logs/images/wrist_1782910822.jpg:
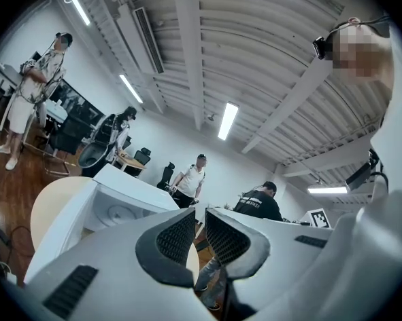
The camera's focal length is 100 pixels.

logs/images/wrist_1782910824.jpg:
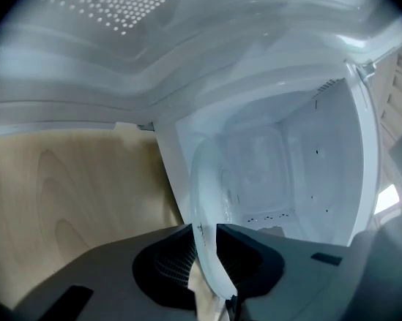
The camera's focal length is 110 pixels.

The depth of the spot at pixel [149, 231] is 0.10 m.
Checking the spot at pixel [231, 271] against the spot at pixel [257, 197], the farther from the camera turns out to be the spot at pixel [257, 197].
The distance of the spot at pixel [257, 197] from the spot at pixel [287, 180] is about 0.11 m.
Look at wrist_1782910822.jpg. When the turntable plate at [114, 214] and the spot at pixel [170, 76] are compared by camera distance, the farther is the spot at pixel [170, 76].
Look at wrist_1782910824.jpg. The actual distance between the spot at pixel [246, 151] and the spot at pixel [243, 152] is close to 0.01 m.
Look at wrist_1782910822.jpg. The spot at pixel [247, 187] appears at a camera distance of 3.05 m.
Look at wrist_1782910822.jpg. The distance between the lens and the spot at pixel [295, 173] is 2.34 m.
